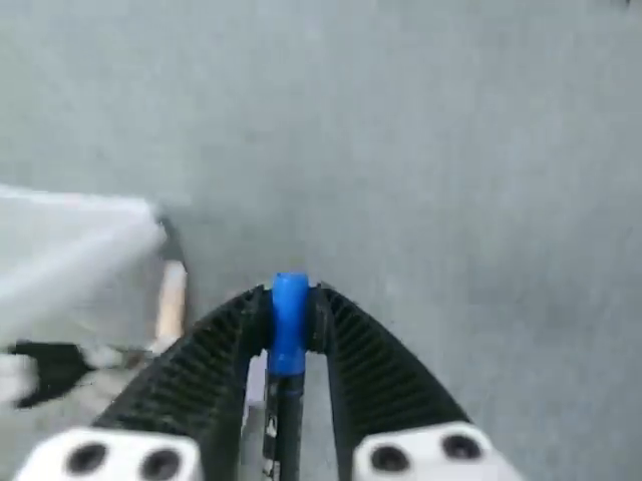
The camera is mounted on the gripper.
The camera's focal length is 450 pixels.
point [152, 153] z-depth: 29 centimetres
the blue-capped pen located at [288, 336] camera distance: 13 centimetres
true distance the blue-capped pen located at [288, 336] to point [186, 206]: 18 centimetres
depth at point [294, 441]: 14 centimetres
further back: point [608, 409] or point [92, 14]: Point [92, 14]
